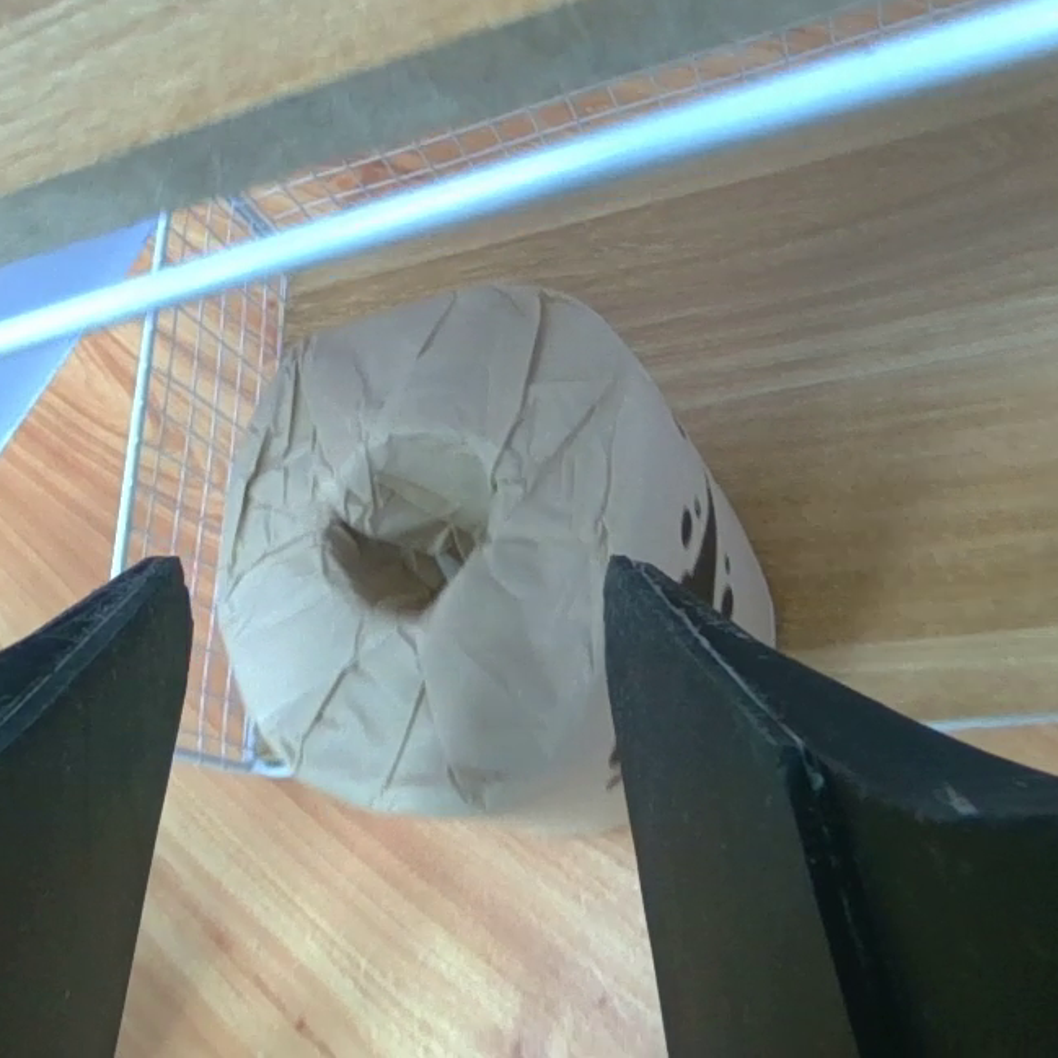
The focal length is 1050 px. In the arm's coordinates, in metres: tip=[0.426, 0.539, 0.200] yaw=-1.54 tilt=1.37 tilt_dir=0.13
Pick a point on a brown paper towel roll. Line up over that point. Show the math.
Brown paper towel roll: at (468, 457)
Where the gripper would land: (506, 673)
Offset right in the picture ≈ -0.006 m
Offset up in the picture ≈ 0.044 m
Picture right, in the arm's axes = (cos(yaw), sin(yaw)) = (cos(-1.54), sin(-1.54)) = (0.031, -1.000)
Picture up, in the arm's axes = (-sin(yaw), cos(yaw)) = (1.000, 0.031)
Move = offset right * picture right + offset up * picture up = -0.006 * (0.031, -1.000) + 0.044 * (1.000, 0.031) = (0.044, 0.007) m
Target = tip + move = (0.426, 0.539) + (0.044, 0.007) = (0.470, 0.546) m
Length of the move = sqrt(0.044^2 + 0.007^2) = 0.045 m
Already lined up (within 0.02 m)? 0.045 >= 0.02, so no
